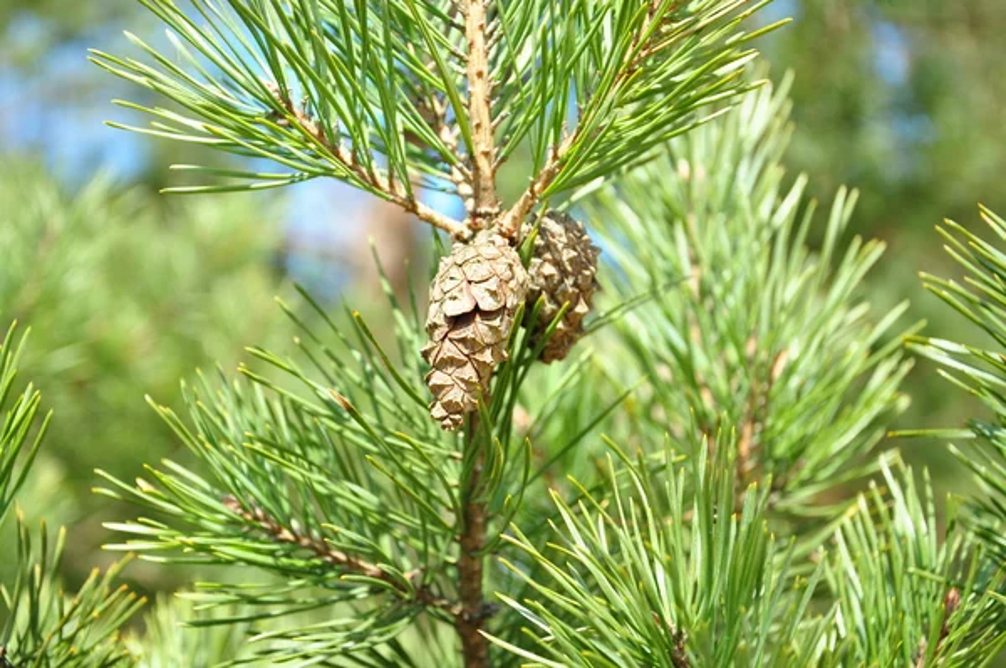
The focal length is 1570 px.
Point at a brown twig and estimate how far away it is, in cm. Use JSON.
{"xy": [336, 554], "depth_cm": 36.3}
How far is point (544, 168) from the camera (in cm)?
33.1
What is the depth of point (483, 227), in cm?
33.5
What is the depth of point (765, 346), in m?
0.436
